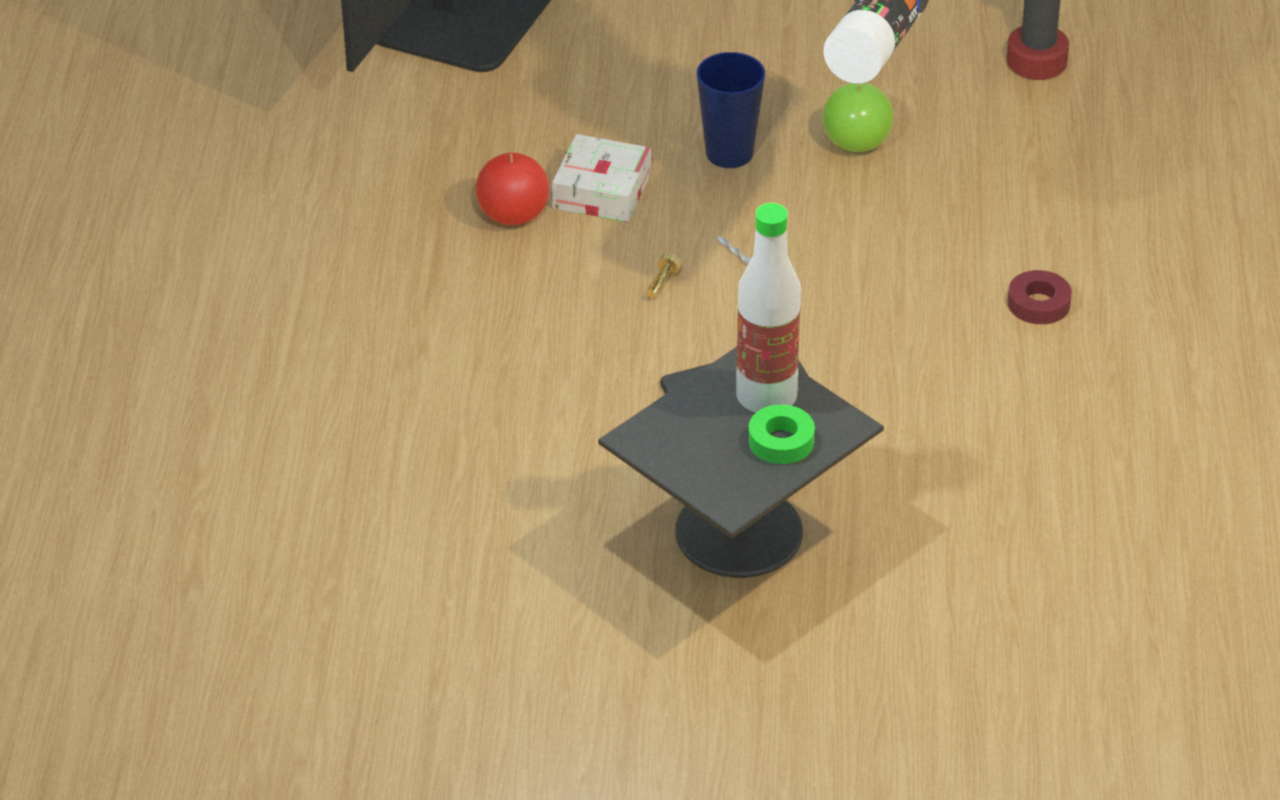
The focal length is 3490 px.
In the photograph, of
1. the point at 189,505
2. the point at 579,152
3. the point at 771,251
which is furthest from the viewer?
the point at 579,152

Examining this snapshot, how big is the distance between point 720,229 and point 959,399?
0.369 meters

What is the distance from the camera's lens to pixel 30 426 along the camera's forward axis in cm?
361.9

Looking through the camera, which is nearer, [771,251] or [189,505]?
[771,251]

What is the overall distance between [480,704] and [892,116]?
3.125 feet

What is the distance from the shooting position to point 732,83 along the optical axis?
3.915 m

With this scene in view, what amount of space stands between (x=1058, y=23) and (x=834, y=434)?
827 mm

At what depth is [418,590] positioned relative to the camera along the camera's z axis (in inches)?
135.59

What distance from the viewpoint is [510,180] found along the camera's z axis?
3.802 m

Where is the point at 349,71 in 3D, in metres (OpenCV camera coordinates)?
(-0.322, -0.365, 3.876)

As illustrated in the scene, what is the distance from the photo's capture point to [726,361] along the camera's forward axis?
3480 mm

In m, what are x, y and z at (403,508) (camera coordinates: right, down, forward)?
(-0.239, 0.110, 3.528)

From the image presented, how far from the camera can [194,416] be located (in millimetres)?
3629

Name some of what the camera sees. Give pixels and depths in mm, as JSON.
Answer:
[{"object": "bottle", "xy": [768, 317], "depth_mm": 3337}, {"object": "cup", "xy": [730, 106], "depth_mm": 3852}]

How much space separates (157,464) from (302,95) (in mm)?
621

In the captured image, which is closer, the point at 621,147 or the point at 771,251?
the point at 771,251

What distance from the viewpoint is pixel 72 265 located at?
3.807 m

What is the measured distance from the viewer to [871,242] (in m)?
3.829
